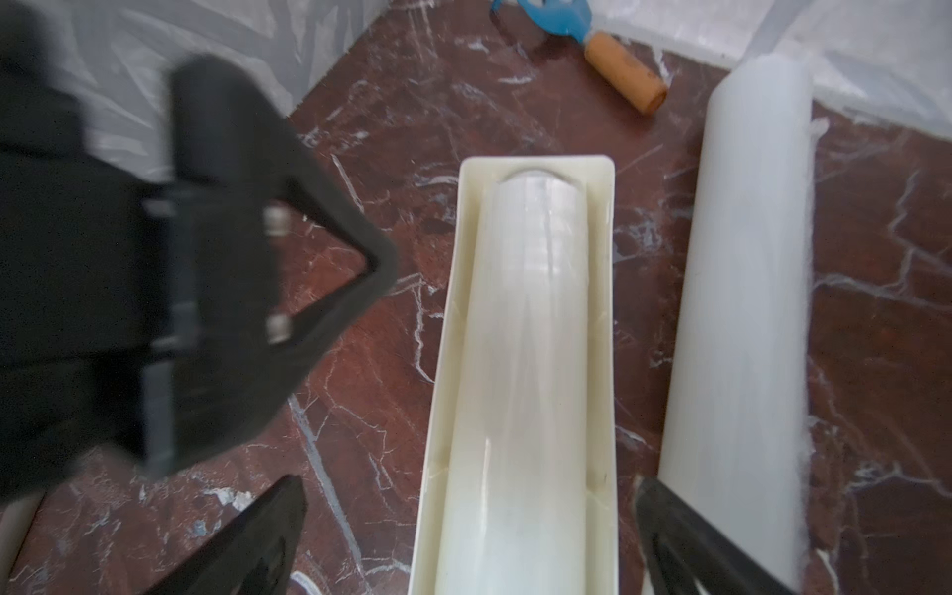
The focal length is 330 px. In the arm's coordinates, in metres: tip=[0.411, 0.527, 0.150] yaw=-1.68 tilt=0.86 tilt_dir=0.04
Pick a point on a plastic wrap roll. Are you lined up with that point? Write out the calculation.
Plastic wrap roll: at (519, 360)
Spot straight below the gripper: (486, 476)
Offset right in the picture ~ 0.016 m
Offset up in the picture ~ 0.044 m
Picture right, in the arm's axes = (cos(yaw), sin(yaw)) = (cos(-1.68), sin(-1.68)) = (-0.109, -0.994)
Picture up, in the arm's axes = (-sin(yaw), cos(yaw)) = (0.994, -0.109)
Move = offset right * picture right + offset up * picture up = 0.016 * (-0.109, -0.994) + 0.044 * (0.994, -0.109) = (0.042, -0.021) m
Target = tip + move = (0.411, 0.527) + (0.042, -0.021) = (0.453, 0.506) m
Length of the move = sqrt(0.042**2 + (-0.021)**2) = 0.047 m
Lined up (within 0.02 m)? 0.047 >= 0.02, so no
